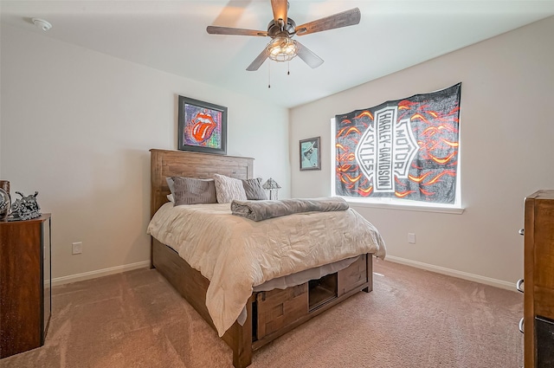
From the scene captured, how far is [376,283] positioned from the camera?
7.71ft

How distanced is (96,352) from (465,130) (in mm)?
3789

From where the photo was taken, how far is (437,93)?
8.81ft

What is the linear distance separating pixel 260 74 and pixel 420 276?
3.19 meters

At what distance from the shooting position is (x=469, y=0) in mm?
1841

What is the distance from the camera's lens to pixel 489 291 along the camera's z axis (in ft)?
7.13

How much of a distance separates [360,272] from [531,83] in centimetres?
241

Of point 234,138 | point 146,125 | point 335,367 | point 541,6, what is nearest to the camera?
point 335,367

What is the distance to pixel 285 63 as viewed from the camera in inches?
110

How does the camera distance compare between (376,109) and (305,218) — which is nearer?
(305,218)

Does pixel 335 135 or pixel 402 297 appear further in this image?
pixel 335 135

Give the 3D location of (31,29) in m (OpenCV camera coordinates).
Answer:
(-2.41, -1.51, 2.20)

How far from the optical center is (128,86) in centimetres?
276

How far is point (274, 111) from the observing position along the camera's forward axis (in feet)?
14.3

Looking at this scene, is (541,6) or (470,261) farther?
(470,261)

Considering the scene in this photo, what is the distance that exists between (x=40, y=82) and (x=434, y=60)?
4359 mm

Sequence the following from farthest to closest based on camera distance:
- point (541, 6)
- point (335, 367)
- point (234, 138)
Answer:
point (234, 138), point (541, 6), point (335, 367)

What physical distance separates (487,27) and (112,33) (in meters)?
3.70

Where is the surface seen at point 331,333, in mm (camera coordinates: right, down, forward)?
(383, 1043, 1564)

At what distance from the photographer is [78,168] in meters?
2.44

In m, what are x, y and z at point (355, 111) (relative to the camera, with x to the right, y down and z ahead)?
(1.22, -1.13, 3.50)

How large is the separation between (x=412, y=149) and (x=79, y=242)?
160 inches

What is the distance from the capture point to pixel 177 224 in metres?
2.10
